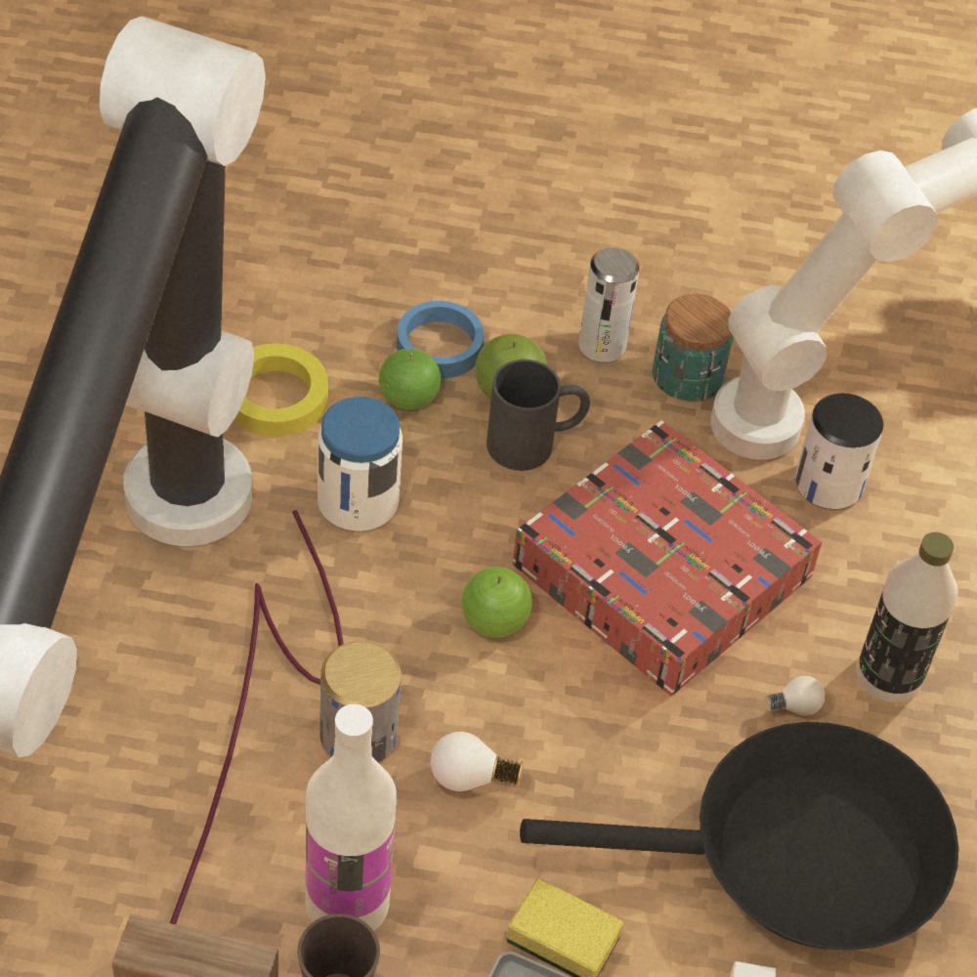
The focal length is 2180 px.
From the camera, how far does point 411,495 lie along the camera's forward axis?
7.466 feet

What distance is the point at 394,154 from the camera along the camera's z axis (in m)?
2.604

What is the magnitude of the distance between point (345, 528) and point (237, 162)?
0.569m

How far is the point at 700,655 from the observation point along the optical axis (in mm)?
2127

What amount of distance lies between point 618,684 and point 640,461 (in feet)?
0.807

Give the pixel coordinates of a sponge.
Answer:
(564, 930)

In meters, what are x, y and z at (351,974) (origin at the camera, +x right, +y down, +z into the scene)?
(-0.121, 0.429, 1.918)

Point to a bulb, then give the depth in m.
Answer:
[797, 697], 2.108 m

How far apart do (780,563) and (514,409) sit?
313 millimetres

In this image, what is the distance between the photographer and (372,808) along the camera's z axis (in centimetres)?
180.0

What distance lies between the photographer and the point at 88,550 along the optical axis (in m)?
2.202

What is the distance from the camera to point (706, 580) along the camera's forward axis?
2.156m

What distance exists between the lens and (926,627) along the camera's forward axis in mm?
2054

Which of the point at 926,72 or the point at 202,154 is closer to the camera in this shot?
the point at 202,154

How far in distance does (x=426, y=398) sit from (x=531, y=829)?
558 millimetres

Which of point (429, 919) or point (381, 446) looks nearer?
point (429, 919)

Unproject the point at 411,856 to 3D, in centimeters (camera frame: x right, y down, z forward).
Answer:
(-7.1, 33.9, 200.6)

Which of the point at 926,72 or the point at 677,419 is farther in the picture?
the point at 926,72

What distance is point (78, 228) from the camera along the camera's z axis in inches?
98.06
